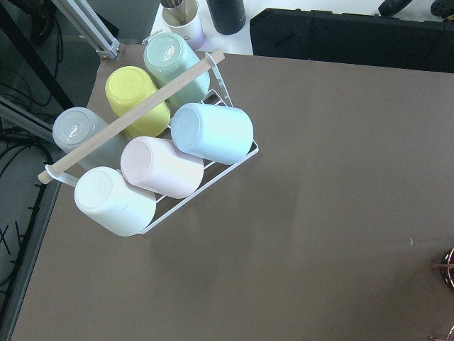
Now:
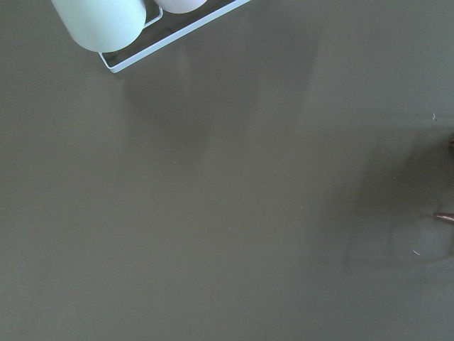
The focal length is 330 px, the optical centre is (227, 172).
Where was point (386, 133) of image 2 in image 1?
[369, 261]
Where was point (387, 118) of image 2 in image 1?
[367, 247]
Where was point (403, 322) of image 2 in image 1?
out of view
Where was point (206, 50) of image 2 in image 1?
[209, 208]
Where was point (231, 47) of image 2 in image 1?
[228, 202]
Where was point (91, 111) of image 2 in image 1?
[127, 265]
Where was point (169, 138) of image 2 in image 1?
[186, 282]
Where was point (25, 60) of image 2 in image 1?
[81, 231]
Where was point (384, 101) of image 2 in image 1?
[362, 232]
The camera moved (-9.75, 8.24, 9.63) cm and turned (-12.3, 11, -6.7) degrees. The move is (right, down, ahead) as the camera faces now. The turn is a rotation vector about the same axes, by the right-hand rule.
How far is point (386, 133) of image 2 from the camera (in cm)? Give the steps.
In image 1: (369, 261)
Lens distortion: small
Corrected for the turn = (369, 261) rotated by (12.3, -11, 6.7) degrees = (289, 196)
Disparity in x = 289 - 386 = -97 px
Pixels from centre = 289 - 227 = 62 px
Depth = (focal length · move right - pixels from centre · move ahead) / disparity = (330 · (-9.75) - 62 · 9.63) / (-97) = (-3217.5 - 597.06) / (-97) = -3814.56 / (-97) = 39.3 cm
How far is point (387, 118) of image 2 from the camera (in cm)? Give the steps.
In image 1: (367, 247)
Lens distortion: small
Corrected for the turn = (367, 247) rotated by (12.3, -11, 6.7) degrees = (289, 184)
Disparity in x = 289 - 387 = -98 px
Pixels from centre = 289 - 227 = 62 px
Depth = (focal length · move right - pixels from centre · move ahead) / disparity = (330 · (-9.75) - 62 · 9.63) / (-98) = (-3217.5 - 597.06) / (-98) = -3814.56 / (-98) = 38.9 cm
